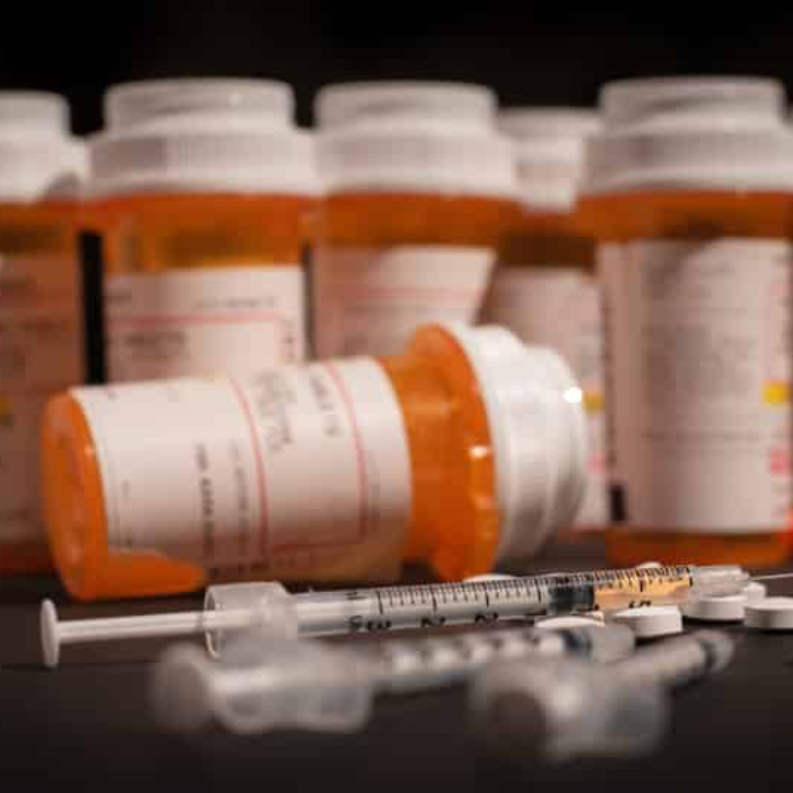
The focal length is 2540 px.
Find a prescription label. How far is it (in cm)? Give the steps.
Position in the image: (258, 469)
Edge pixels: (98, 457), (409, 481)
Size in the image = √((409 − 98)² + (481 − 457)²) = 312 px
Physical size ≈ 5.0 cm
Distance = focal length × physical size / size in the image = 2540 × 5.0 / 312 = 40.7 cm
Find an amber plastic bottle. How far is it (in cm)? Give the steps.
Position in the image: (314, 468)
Edge pixels: (43, 499), (580, 437)
Size in the image = √((580 − 43)² + (499 − 437)²) = 541 px
Physical size ≈ 8.8 cm
Distance = focal length × physical size / size in the image = 2540 × 8.8 / 541 = 41.3 cm
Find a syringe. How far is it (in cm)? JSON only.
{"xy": [403, 607], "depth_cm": 36.6}
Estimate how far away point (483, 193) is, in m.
0.452
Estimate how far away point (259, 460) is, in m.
0.404
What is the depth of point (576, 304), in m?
0.481
